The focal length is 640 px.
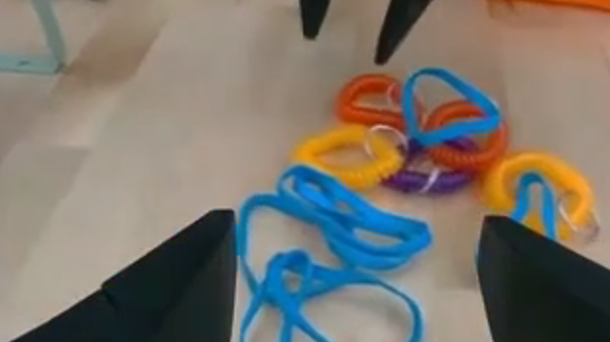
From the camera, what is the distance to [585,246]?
0.281 m

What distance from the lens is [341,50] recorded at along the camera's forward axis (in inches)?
15.78

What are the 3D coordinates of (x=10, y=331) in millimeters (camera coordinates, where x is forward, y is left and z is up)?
(255, 117, -64)

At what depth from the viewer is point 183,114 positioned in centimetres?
35.5

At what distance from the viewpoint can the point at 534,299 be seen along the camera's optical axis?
8.7 cm

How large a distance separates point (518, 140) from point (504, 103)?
3.3 cm

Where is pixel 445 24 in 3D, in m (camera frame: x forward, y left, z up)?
(0.423, -0.094, 0.098)

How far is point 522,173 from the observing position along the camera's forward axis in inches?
12.31

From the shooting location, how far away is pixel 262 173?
319 mm

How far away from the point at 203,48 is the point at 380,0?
132 millimetres

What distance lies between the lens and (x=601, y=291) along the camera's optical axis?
7.8 cm

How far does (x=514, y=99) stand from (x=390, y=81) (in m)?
0.070

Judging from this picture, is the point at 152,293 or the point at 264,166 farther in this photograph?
the point at 264,166

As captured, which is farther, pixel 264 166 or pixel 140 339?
pixel 264 166

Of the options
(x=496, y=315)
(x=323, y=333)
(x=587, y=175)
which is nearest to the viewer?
(x=496, y=315)

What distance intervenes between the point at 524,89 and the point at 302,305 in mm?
194

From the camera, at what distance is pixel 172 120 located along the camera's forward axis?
1.152 feet

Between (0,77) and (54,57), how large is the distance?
0.113ft

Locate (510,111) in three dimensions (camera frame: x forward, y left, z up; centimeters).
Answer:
(35.1, -11.3, 3.3)

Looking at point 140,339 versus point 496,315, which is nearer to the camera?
point 140,339

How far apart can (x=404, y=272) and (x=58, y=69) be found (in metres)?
0.252

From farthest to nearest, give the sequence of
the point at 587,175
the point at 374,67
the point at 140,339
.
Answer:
the point at 374,67
the point at 587,175
the point at 140,339

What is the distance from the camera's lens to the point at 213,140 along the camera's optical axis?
33.7cm
